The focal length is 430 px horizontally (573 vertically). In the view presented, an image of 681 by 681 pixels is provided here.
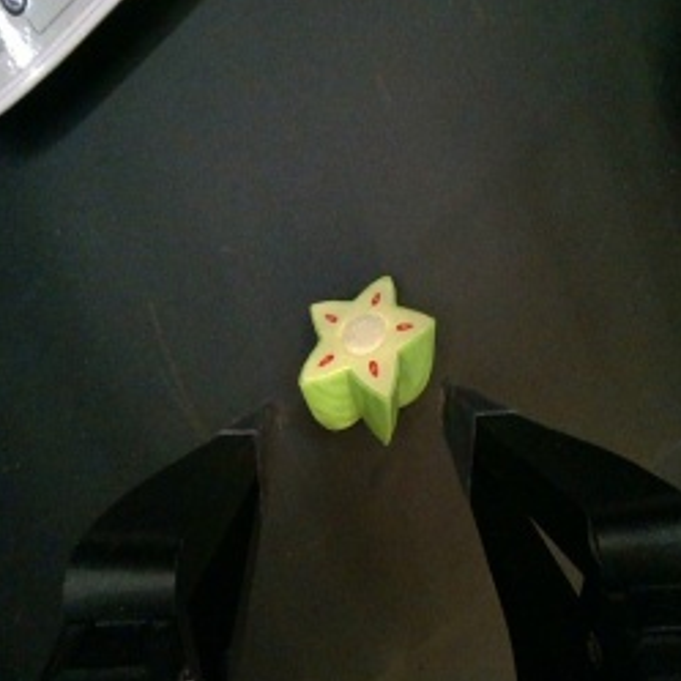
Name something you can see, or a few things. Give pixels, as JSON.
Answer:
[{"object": "starfruit", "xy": [367, 362]}]

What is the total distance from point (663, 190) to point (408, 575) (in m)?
0.152

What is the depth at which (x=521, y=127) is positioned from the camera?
6.21 inches

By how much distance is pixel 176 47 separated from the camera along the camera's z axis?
157 millimetres

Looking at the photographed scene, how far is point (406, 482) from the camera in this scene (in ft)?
0.584

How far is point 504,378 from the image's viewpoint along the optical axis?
171 mm

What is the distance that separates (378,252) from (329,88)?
4.9cm

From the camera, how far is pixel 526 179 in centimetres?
16.0

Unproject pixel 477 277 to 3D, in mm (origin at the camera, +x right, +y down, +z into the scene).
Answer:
(53, -18, 166)

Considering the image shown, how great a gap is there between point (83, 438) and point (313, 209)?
12.0 cm

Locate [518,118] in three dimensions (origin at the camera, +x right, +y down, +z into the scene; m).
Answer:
(0.066, -0.061, 0.157)

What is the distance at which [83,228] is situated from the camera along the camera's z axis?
167 millimetres

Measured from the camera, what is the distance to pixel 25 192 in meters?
0.165

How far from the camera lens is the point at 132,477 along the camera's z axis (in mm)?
181

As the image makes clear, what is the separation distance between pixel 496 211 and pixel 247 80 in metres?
0.100
